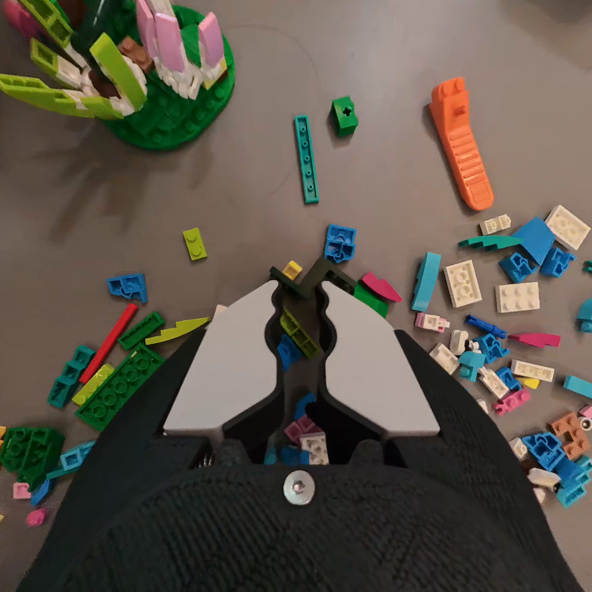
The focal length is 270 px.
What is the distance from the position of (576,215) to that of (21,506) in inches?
13.91

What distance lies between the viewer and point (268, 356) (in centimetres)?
8.3

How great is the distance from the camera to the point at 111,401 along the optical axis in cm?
14.1

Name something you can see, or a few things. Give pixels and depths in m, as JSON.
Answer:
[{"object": "orange brick separator", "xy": [461, 144], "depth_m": 0.151}, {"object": "green brick", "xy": [344, 116], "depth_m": 0.147}, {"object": "teal strip", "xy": [306, 158], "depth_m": 0.151}]

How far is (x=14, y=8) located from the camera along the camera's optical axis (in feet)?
0.433

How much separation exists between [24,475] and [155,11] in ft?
0.731

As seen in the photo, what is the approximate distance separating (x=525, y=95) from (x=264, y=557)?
24.6 cm

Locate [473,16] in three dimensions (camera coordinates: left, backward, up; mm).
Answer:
(-105, -159, 164)

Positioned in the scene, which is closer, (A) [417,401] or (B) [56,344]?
(A) [417,401]

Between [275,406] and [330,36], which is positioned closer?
[275,406]

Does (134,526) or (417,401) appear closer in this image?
(134,526)

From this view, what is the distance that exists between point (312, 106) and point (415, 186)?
7.4 centimetres

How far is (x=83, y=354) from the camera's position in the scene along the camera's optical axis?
0.469 feet

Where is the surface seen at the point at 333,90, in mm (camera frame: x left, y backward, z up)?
(-22, -155, 116)

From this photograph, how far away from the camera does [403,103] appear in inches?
6.17

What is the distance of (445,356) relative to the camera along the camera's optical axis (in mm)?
151

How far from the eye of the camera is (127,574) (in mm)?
40

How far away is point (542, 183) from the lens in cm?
16.0
